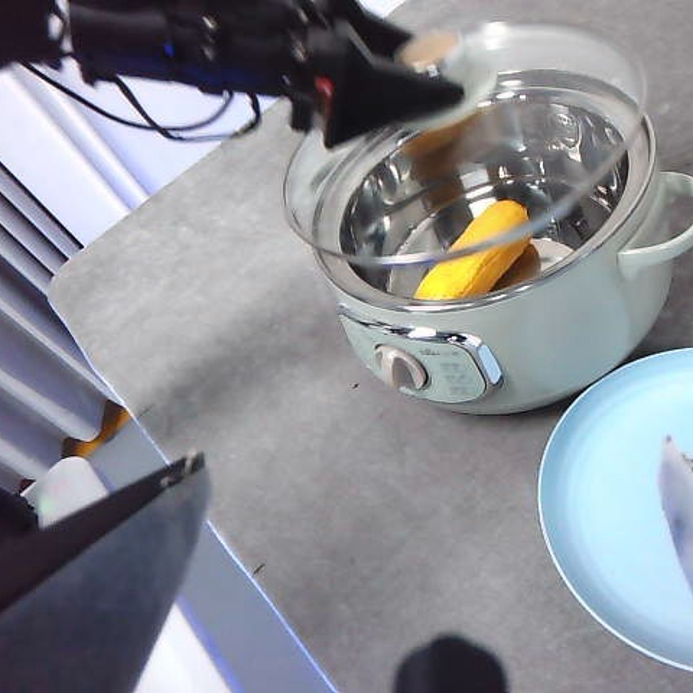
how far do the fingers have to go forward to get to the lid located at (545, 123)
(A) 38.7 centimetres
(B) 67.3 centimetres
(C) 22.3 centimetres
A
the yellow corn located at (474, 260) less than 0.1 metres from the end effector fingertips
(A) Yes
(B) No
B
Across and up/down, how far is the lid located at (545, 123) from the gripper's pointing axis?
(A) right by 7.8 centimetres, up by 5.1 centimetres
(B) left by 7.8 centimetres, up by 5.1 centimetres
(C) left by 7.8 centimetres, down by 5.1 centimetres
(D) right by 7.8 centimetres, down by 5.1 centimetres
A
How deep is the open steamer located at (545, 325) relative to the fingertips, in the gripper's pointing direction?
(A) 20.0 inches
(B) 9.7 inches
B
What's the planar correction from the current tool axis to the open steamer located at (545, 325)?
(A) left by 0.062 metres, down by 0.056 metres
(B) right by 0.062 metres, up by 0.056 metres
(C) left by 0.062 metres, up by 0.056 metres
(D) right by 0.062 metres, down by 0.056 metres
D
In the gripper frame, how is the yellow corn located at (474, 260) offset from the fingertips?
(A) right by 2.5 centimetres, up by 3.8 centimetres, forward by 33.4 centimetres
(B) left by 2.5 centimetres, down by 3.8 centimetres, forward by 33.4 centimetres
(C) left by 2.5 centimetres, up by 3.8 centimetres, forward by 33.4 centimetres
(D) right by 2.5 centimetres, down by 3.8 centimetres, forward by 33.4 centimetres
D
